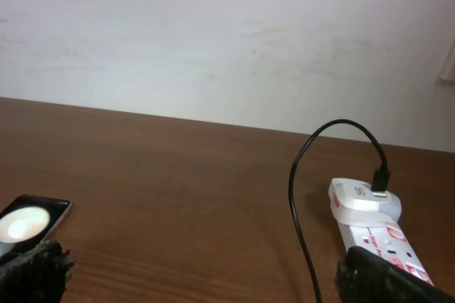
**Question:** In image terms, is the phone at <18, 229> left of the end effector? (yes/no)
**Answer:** yes

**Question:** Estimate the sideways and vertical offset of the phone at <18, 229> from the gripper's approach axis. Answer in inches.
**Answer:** left 8.3 inches, then down 5.6 inches

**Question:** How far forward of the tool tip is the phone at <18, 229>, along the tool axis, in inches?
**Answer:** 7.2 inches

